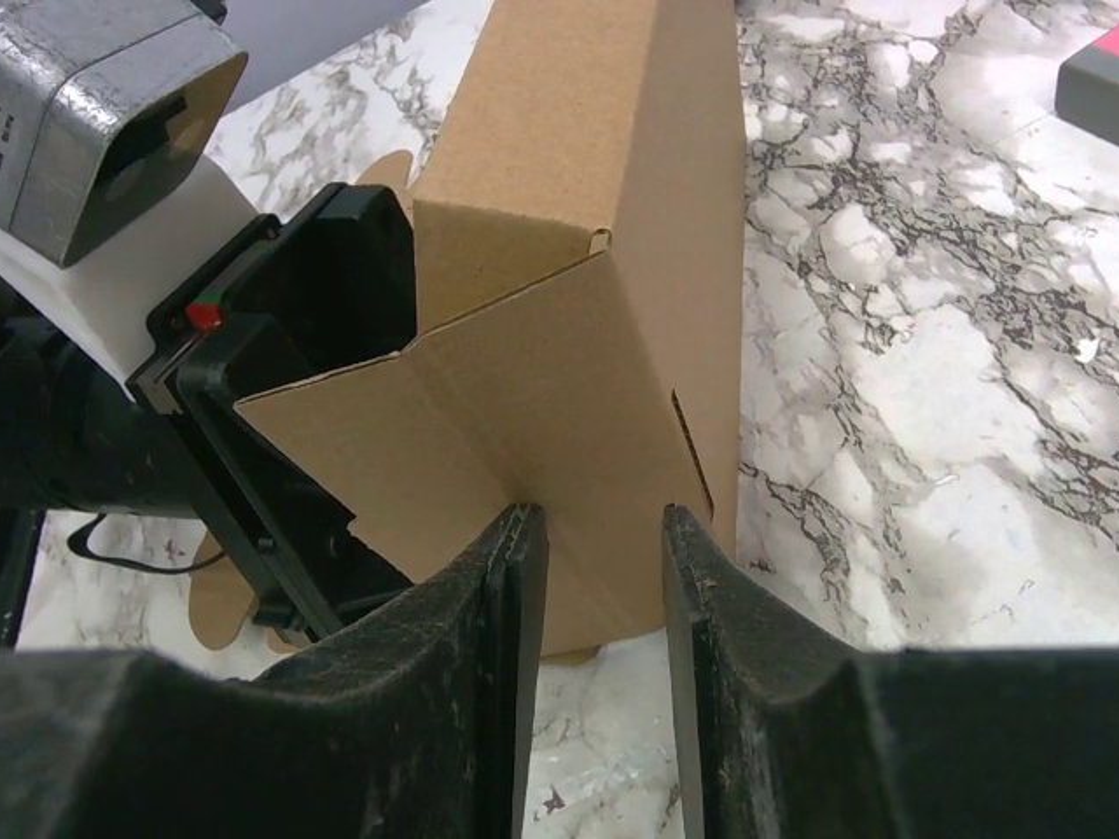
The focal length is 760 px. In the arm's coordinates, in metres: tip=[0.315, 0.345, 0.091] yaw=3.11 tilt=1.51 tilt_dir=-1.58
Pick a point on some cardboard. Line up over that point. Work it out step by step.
Cardboard: pixel (555, 401)
Spot straight below the gripper: (601, 520)
Offset right in the picture ≈ 0.003 m
Offset up in the picture ≈ 0.006 m
Picture right, in the arm's axes = (cos(yaw), sin(yaw)) = (cos(3.11), sin(3.11)) = (-1.000, 0.032)
Picture up, in the arm's axes = (-sin(yaw), cos(yaw)) = (-0.032, -1.000)
Move = offset right · picture right + offset up · picture up = 0.003 · (-1.000, 0.032) + 0.006 · (-0.032, -1.000) = (-0.003, -0.006) m
Goal = tip + move = (0.315, 0.345) + (-0.003, -0.006) = (0.312, 0.339) m
Distance to move = √((-0.003)² + (-0.006)²) = 0.007 m
Lined up before the move (within 0.02 m)? 0.007 < 0.02, so yes
